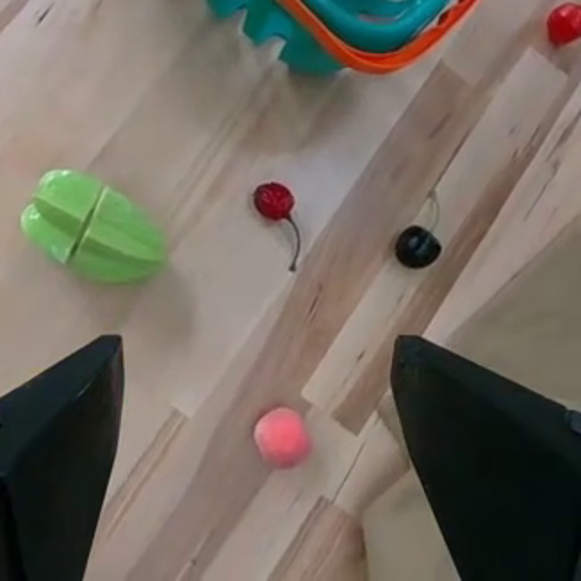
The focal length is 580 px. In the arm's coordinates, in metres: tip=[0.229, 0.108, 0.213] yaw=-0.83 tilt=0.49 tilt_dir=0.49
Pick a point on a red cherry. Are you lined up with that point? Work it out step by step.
Red cherry: at (275, 200)
Spot straight below the gripper: (185, 348)
Gap right in the picture ≈ 0.051 m
Gap up in the picture ≈ 0.086 m
Picture right, in the arm's axes = (cos(yaw), sin(yaw)) = (cos(-0.83), sin(-0.83)) = (0.675, -0.738)
Picture up, in the arm's axes = (-sin(yaw), cos(yaw)) = (0.738, 0.675)
Move = gap right · picture right + gap up · picture up = 0.051 · (0.675, -0.738) + 0.086 · (0.738, 0.675) = (0.098, 0.020) m
Target = tip + move = (0.229, 0.108) + (0.098, 0.020) = (0.327, 0.128) m
Length of the move = √(0.098² + 0.020²) = 0.100 m
Lined up (within 0.02 m)? 0.100 ≥ 0.02, so no
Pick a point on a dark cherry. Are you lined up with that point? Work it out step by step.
Dark cherry: at (417, 243)
Spot straight below the gripper: (185, 348)
Gap right in the picture ≈ 0.138 m
Gap up in the picture ≈ 0.062 m
Picture right, in the arm's axes = (cos(yaw), sin(yaw)) = (cos(-0.83), sin(-0.83)) = (0.675, -0.738)
Picture up, in the arm's axes = (-sin(yaw), cos(yaw)) = (0.738, 0.675)
Move = gap right · picture right + gap up · picture up = 0.138 · (0.675, -0.738) + 0.062 · (0.738, 0.675) = (0.139, -0.060) m
Target = tip + move = (0.229, 0.108) + (0.139, -0.060) = (0.368, 0.048) m
Length of the move = √(0.139² + (-0.060)²) = 0.151 m
Lined up (within 0.02 m)? 0.151 ≥ 0.02, so no
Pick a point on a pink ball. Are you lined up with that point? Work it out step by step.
Pink ball: at (282, 439)
Spot straight below the gripper: (185, 348)
Gap right in the picture ≈ 0.052 m
Gap up in the picture ≈ -0.049 m
Picture right, in the arm's axes = (cos(yaw), sin(yaw)) = (cos(-0.83), sin(-0.83)) = (0.675, -0.738)
Picture up, in the arm's axes = (-sin(yaw), cos(yaw)) = (0.738, 0.675)
Move = gap right · picture right + gap up · picture up = 0.052 · (0.675, -0.738) + (-0.049) · (0.738, 0.675) = (-0.001, -0.071) m
Target = tip + move = (0.229, 0.108) + (-0.001, -0.071) = (0.228, 0.037) m
Length of the move = √((-0.001)² + (-0.071)²) = 0.071 m
Lined up (within 0.02 m)? 0.071 ≥ 0.02, so no
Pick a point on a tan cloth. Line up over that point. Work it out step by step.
Tan cloth: at (564, 332)
Spot straight below the gripper: (185, 348)
Gap right in the picture ≈ 0.242 m
Gap up in the picture ≈ 0.009 m
Picture right, in the arm's axes = (cos(yaw), sin(yaw)) = (cos(-0.83), sin(-0.83)) = (0.675, -0.738)
Picture up, in the arm's axes = (-sin(yaw), cos(yaw)) = (0.738, 0.675)
Move = gap right · picture right + gap up · picture up = 0.242 · (0.675, -0.738) + 0.009 · (0.738, 0.675) = (0.170, -0.173) m
Target = tip + move = (0.229, 0.108) + (0.170, -0.173) = (0.399, -0.065) m
Length of the move = √(0.170² + (-0.173)²) = 0.243 m
Lined up already (within 0.02 m)? 0.243 ≥ 0.02, so no
